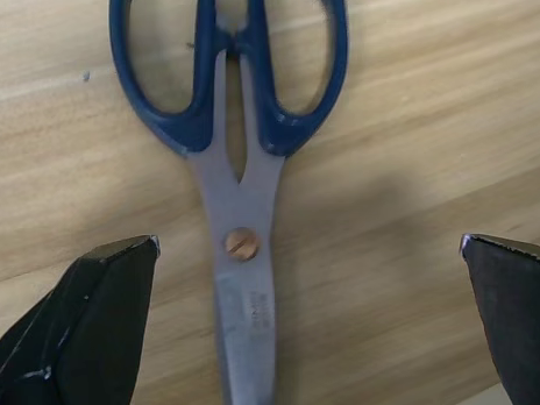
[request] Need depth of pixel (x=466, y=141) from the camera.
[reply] Maybe 16 centimeters.
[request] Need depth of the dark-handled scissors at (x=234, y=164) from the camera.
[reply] Maybe 15 centimeters.
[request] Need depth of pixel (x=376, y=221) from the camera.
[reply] Maybe 15 centimeters.
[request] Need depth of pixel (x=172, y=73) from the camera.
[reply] Maybe 15 centimeters.
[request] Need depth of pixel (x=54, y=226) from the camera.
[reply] Maybe 13 centimeters.
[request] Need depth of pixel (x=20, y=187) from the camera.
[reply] Maybe 14 centimeters.
